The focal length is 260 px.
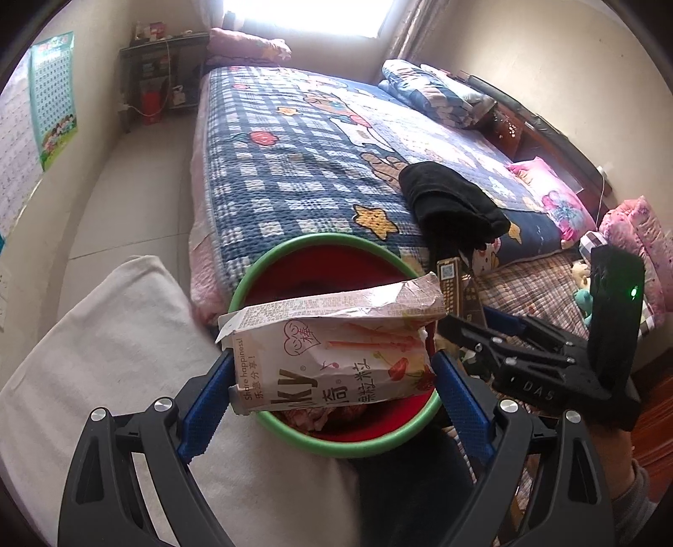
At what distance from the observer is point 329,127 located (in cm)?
73.6

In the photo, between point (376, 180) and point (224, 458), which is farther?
point (376, 180)

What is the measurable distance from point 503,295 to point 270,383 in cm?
73.2

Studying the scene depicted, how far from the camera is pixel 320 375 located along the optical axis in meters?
0.096

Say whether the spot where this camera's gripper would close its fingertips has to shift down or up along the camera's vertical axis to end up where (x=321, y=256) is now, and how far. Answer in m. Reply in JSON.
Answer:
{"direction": "up", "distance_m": 0.069}

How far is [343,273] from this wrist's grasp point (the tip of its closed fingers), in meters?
0.234

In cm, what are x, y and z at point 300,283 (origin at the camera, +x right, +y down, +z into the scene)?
(-4.9, 0.0, 35.7)

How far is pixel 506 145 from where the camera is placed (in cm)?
146.0

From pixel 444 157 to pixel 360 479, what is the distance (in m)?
1.091

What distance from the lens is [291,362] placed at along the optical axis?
98 mm

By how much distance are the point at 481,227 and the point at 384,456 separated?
1.498 feet

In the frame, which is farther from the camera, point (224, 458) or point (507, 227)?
point (507, 227)

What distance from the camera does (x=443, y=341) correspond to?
0.599ft

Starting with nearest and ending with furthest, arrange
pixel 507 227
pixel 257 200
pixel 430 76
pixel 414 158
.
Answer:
pixel 257 200 → pixel 507 227 → pixel 414 158 → pixel 430 76

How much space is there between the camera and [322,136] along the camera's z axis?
2.193 feet

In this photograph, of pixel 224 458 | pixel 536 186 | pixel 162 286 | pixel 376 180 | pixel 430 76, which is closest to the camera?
pixel 224 458

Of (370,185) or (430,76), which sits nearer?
(370,185)

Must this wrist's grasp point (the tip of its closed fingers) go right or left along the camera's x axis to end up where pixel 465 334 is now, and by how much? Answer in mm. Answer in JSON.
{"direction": "right", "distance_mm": 87}

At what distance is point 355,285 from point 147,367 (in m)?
0.316

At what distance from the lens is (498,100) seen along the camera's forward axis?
140.1 cm

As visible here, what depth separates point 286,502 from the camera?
0.714 feet

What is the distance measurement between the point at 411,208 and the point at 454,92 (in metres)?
1.624

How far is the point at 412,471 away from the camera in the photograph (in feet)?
0.817

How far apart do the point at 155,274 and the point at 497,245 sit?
0.847 metres

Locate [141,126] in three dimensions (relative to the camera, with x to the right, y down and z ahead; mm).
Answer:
(-1540, -1241, 1300)

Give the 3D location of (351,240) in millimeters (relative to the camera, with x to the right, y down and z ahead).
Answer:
(18, -53, 311)

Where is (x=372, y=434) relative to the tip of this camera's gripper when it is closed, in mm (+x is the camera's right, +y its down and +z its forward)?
(38, 124, 107)
